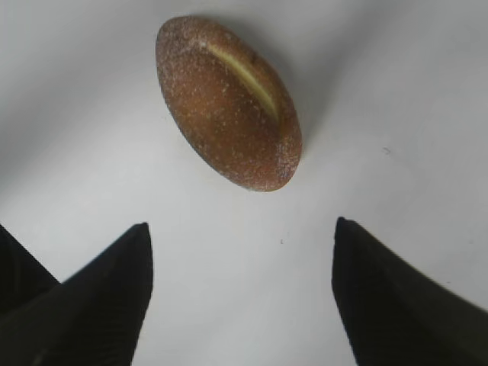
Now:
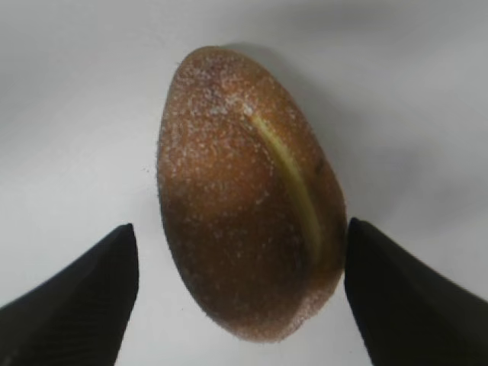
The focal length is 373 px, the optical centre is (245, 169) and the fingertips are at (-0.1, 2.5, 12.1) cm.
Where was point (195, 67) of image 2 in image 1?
[165, 32]
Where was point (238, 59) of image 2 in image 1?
[189, 19]
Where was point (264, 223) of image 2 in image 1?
[232, 101]
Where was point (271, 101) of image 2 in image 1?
[214, 33]
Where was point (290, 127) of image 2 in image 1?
[229, 44]
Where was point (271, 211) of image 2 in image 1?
[233, 94]
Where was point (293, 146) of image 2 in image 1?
[234, 53]
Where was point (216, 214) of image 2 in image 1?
[203, 105]
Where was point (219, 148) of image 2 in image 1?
[192, 68]
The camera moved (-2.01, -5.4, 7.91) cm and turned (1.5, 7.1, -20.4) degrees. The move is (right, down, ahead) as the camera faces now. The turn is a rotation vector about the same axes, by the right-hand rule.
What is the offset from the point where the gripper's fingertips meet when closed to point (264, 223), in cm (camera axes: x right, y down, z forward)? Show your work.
Match in image 1: (232, 101)
Lens distortion: small
Corrected for the turn = (232, 101) rotated by (-1.5, -7.1, 20.4) degrees = (209, 102)
Shift in y = 102 - 223 = -121 px
Pixels from centre = 102 - 169 = -67 px
Depth = (focal length × move down - pixels from centre × move ahead) / shift = (373 × (-5.4) - (-67) × 7.91) / (-121) = (-2014.2 - (-529.97)) / (-121) = -1484.23 / (-121) = 12.3 cm
Right of the camera = (x - centre x) × depth / focal length = (264 - 245) × 12.3 / 373 = 0.6 cm
Down from the camera = (y - centre y) × depth / focal length = (223 - 169) × 12.3 / 373 = 1.8 cm
From the fingertips = (right, down, depth) - fingertips = (0.6, 1.8, 12.3) - (-0.1, 2.5, 12.1) = (0.7, -0.7, 0.2) cm
Would the fingertips close on that exact spot? yes
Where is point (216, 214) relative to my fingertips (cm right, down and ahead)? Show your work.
Match in image 1: (203, 105)
Lens distortion: small
Corrected for the turn = (203, 105) rotated by (-1.5, -7.1, 20.4) degrees = (180, 95)
Shift in y = 95 - 214 = -119 px
Pixels from centre = 95 - 169 = -74 px
Depth = (focal length × move down - pixels from centre × move ahead) / shift = (373 × (-5.4) - (-74) × 7.91) / (-119) = (-2014.2 - (-585.34)) / (-119) = -1428.86 / (-119) = 12.0 cm
Right of the camera = (x - centre x) × depth / focal length = (216 - 245) × 12.0 / 373 = -0.9 cm
Down from the camera = (y - centre y) × depth / focal length = (214 - 169) × 12.0 / 373 = 1.4 cm
From the fingertips = (right, down, depth) - fingertips = (-0.9, 1.4, 12.0) - (-0.1, 2.5, 12.1) = (-0.8, -1.1, -0.1) cm
Would the fingertips close on that exact spot? maybe
